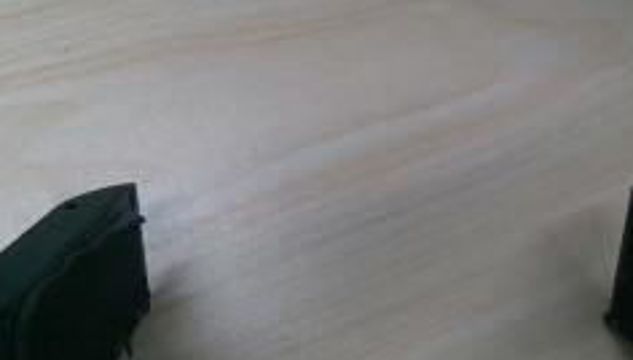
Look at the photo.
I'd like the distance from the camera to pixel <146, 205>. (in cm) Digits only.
11.0

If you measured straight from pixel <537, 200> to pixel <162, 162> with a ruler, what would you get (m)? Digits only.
0.073

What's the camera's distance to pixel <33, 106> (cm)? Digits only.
12.2

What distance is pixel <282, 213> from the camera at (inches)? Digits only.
4.3

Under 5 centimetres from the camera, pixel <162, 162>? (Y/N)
N.

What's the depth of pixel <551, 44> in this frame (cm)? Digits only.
13.0

